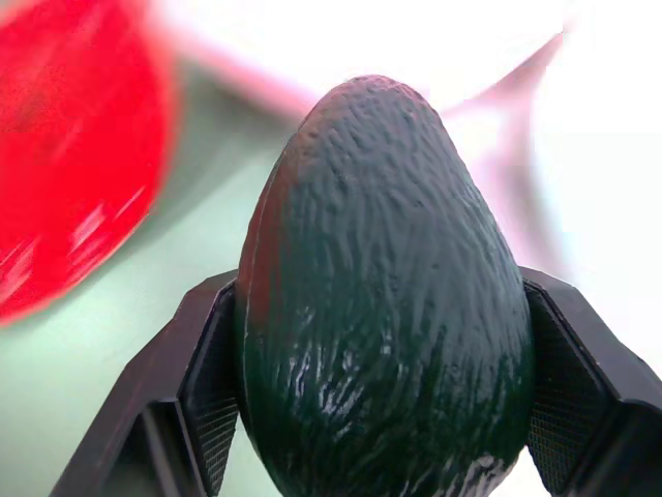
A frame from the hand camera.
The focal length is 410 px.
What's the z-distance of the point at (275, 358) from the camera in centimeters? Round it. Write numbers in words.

six centimetres

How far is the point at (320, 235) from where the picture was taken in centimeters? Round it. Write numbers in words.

six centimetres

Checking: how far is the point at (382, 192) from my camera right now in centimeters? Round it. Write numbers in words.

seven centimetres

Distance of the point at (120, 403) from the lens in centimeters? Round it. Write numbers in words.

six centimetres

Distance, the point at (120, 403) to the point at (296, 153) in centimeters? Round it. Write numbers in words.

five centimetres

